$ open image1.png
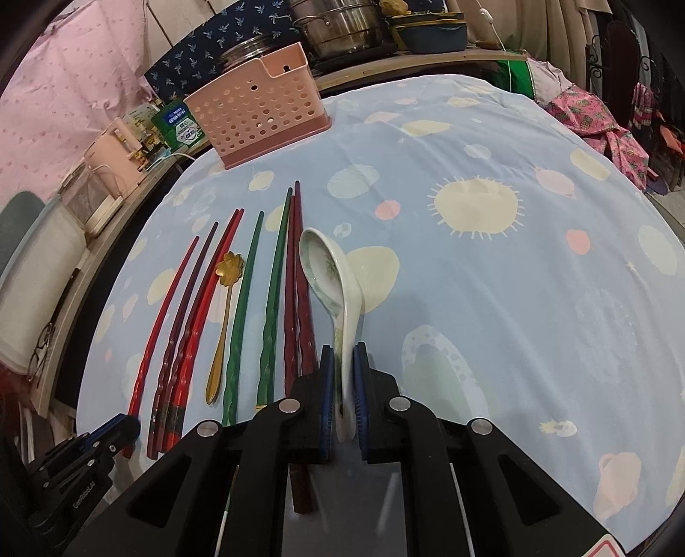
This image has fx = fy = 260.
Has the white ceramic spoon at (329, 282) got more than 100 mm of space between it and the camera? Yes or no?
Yes.
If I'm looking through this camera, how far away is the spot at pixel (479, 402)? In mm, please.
96 mm.
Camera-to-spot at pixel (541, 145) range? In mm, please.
172 mm.
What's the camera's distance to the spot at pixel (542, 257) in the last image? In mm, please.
121 mm.
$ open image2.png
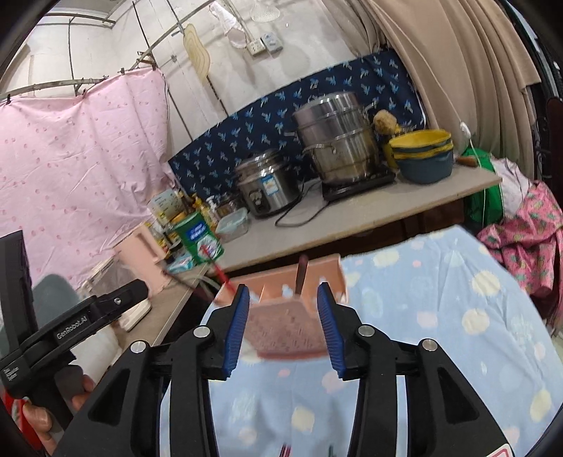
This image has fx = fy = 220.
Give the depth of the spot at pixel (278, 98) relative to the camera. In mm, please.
920 mm.
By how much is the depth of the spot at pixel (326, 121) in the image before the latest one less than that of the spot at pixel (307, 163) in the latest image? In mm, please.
753 mm.
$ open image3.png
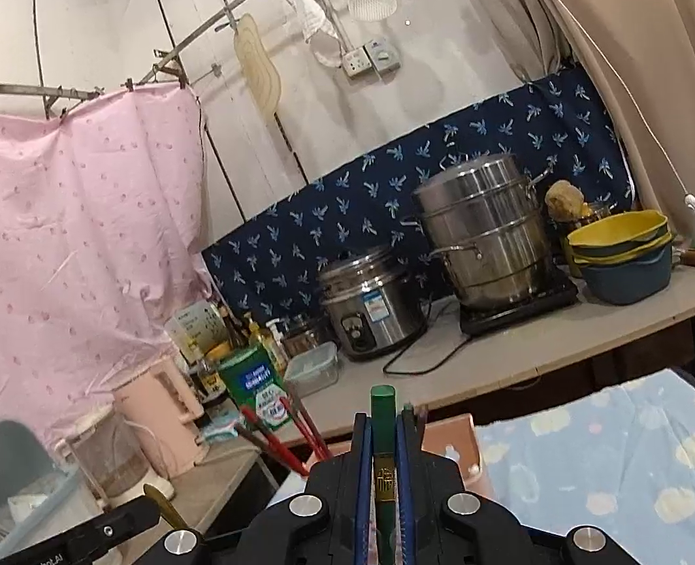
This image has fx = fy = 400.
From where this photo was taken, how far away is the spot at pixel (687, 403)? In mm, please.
373 mm.
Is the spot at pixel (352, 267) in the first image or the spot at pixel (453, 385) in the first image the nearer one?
The spot at pixel (453, 385) in the first image.
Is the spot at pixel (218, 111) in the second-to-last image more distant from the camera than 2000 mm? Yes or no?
No.
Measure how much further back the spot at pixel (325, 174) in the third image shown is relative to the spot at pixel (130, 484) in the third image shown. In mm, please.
581 mm.
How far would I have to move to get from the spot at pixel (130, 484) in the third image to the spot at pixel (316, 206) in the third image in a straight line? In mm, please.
956 mm.
